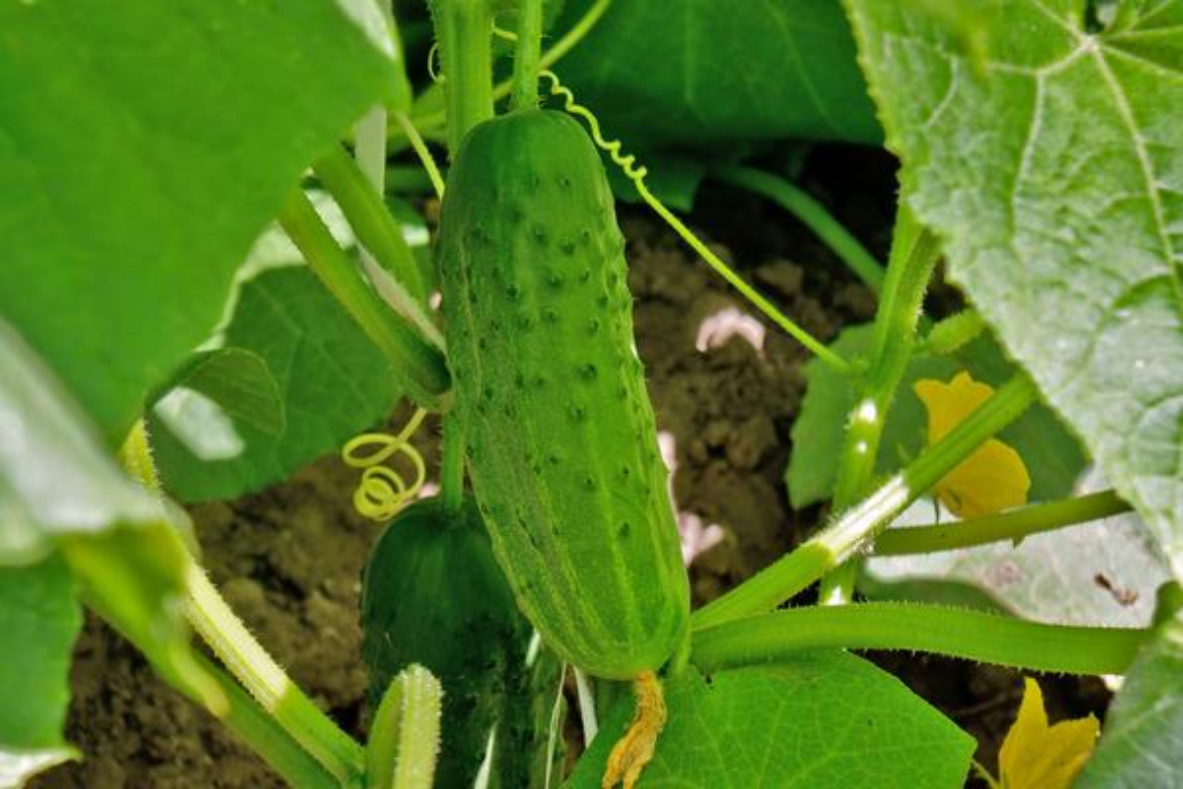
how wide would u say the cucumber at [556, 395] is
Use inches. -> Roughly 1.4 inches.
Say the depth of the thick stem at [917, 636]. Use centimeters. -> I'd say 50.2 centimeters.
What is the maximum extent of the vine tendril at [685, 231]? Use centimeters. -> It measures roughly 10.0 centimeters.
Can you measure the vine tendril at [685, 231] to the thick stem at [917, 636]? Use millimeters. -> They're about 127 millimeters apart.
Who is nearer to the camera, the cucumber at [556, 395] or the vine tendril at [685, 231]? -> The cucumber is the nearer one.
